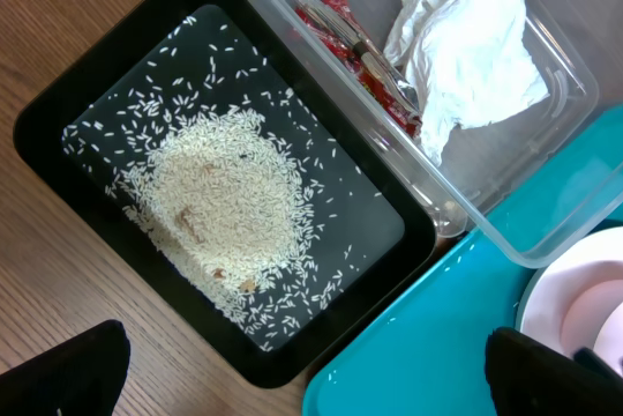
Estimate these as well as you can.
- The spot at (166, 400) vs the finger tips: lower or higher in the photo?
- lower
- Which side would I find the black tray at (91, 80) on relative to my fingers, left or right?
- left
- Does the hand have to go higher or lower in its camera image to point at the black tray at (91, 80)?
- up
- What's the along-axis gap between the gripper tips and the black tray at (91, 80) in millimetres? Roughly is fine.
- 215 millimetres
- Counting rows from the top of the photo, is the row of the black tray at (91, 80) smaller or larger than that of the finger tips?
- smaller
